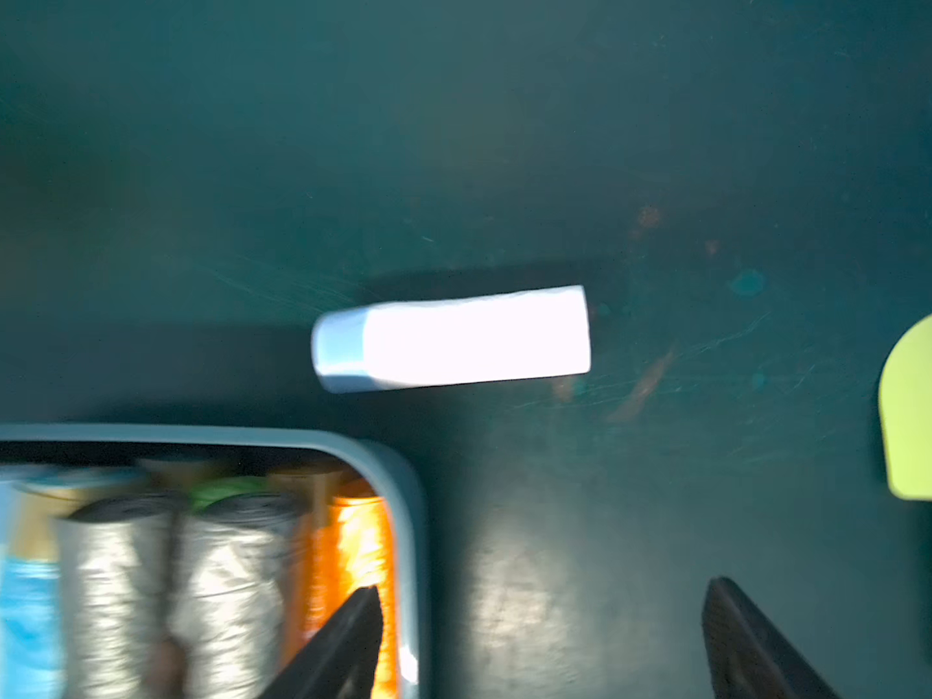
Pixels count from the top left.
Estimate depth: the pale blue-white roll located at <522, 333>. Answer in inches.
9.1 in.
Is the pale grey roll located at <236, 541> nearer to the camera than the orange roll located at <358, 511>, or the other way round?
The pale grey roll.
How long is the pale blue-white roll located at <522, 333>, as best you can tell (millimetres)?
149 mm.
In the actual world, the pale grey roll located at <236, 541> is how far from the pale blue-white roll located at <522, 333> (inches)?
6.3 in.
